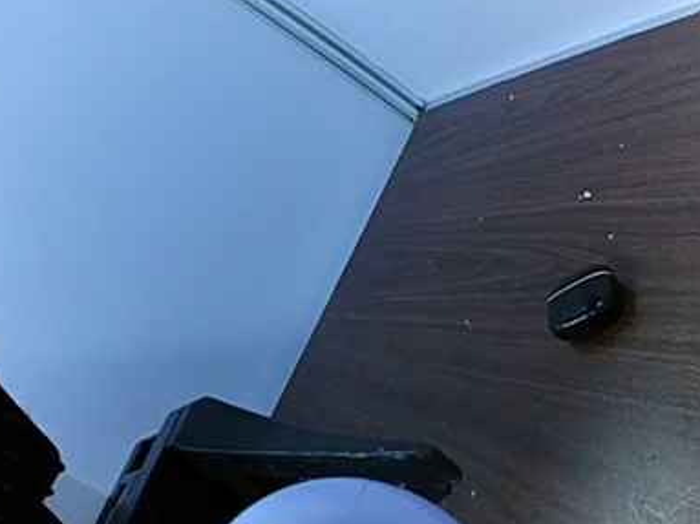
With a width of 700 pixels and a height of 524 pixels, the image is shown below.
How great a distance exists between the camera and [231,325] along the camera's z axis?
751mm

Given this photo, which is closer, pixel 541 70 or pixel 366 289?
pixel 541 70

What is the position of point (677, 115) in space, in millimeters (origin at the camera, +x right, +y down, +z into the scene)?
(242, -106, 406)

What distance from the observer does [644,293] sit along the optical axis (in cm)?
36.2

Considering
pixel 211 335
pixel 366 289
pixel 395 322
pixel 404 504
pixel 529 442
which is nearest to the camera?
pixel 404 504

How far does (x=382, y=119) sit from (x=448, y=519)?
2.659 ft

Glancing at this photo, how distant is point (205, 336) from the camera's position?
28.99 inches

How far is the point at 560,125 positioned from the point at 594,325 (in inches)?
9.08

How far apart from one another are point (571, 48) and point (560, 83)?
0.051 metres

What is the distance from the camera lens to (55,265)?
2.160 feet

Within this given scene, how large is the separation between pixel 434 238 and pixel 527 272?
0.163 meters

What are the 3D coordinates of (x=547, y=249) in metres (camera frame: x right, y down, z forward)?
(0.153, -0.009, 0.466)

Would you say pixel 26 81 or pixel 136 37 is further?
pixel 136 37

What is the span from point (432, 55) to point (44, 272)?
0.534m

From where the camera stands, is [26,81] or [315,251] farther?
[315,251]

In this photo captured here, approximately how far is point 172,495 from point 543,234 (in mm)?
387

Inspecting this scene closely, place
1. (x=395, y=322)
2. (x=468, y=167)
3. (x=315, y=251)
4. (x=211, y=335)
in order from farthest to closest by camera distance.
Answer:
(x=315, y=251)
(x=211, y=335)
(x=468, y=167)
(x=395, y=322)

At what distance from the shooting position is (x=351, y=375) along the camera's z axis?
615 millimetres

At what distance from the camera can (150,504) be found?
0.153 metres

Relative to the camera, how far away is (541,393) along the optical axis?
0.394 m

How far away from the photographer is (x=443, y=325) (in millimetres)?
532

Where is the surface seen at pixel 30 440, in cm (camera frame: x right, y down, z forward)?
(-8.1, 4.6, 13.9)

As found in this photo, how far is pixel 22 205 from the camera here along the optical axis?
0.642 m
